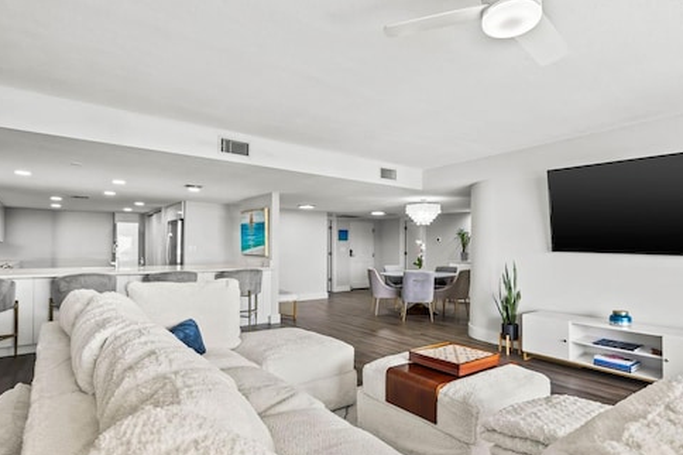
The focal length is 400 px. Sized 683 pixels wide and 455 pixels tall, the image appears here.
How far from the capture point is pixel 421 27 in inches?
70.7

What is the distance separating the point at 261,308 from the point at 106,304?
15.1ft

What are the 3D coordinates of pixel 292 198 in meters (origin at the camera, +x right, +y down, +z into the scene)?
(-0.81, -0.48, 7.04)

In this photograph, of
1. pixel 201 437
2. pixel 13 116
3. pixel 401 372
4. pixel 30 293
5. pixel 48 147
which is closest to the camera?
pixel 201 437

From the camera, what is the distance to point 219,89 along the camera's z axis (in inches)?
121

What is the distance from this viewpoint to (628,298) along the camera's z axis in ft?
11.5

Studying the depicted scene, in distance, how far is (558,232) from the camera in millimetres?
3970

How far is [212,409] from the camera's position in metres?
0.73

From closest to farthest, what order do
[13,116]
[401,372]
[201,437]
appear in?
[201,437], [401,372], [13,116]

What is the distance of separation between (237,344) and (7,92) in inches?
97.0

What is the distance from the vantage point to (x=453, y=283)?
649 cm

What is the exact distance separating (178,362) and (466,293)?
606cm

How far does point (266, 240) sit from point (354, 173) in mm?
2270

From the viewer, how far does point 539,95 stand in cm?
299

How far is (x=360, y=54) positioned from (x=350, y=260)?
8.49 m

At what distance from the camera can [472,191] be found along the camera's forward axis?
204 inches

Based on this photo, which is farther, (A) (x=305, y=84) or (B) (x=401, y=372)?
(A) (x=305, y=84)

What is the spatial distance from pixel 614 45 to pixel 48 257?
37.9 feet

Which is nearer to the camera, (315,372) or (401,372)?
(401,372)

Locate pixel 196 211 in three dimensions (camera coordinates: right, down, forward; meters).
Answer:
(-2.73, -0.28, 7.91)

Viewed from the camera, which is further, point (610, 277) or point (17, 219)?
point (17, 219)

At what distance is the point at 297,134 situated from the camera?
4165 mm

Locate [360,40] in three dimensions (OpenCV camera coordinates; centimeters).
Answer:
(12, -105, 231)
